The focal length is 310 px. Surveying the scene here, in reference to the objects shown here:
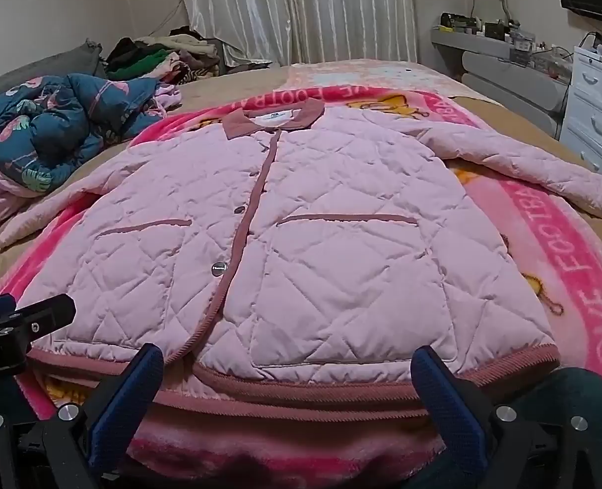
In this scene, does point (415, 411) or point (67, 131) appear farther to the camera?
point (67, 131)

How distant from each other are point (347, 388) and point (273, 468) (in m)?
0.10

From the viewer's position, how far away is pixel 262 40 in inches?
95.03

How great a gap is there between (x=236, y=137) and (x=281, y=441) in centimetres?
53.8

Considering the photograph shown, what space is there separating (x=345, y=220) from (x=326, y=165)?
5.94 inches

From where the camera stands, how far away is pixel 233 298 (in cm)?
23.3

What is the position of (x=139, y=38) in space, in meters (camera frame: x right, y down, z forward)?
(-1.321, -1.763, 1.858)

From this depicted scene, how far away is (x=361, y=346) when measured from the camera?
18.5 centimetres

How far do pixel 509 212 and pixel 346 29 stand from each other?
9.191 ft

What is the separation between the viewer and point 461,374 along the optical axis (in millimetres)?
166

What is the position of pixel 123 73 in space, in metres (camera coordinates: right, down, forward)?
(-1.316, -1.329, 1.750)

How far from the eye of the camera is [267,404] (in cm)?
19.0

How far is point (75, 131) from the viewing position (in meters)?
0.76

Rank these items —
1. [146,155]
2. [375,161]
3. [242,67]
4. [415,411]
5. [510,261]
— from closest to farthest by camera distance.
[415,411]
[510,261]
[375,161]
[146,155]
[242,67]

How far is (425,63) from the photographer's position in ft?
8.15

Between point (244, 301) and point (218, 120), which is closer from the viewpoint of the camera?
point (244, 301)

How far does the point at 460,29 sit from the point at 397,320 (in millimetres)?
3105

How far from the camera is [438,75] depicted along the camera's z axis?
1.15 metres

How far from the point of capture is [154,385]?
3.91 inches

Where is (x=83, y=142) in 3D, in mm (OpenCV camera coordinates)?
(-745, -369, 816)

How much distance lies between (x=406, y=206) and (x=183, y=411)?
294 mm

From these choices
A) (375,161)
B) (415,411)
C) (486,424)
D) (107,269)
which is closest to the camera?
(486,424)

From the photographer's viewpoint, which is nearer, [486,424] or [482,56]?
[486,424]
